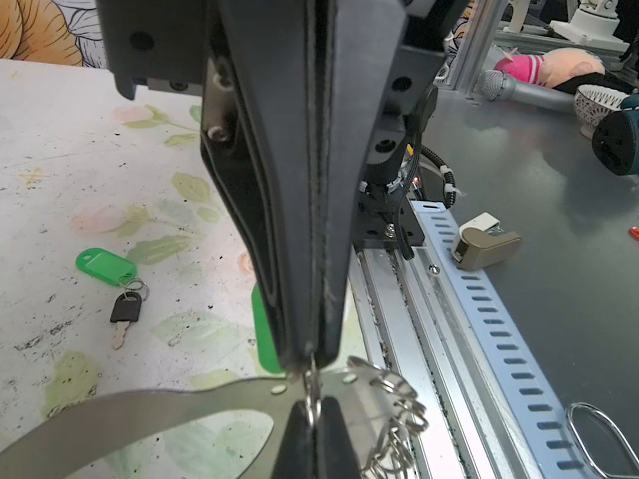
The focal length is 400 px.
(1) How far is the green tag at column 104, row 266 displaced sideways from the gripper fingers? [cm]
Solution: Left: 17 cm.
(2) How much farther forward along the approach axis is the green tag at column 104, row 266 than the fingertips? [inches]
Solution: 7 in.
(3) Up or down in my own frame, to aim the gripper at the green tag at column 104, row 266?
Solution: Down.
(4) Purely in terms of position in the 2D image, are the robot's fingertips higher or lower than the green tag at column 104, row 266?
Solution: Lower.
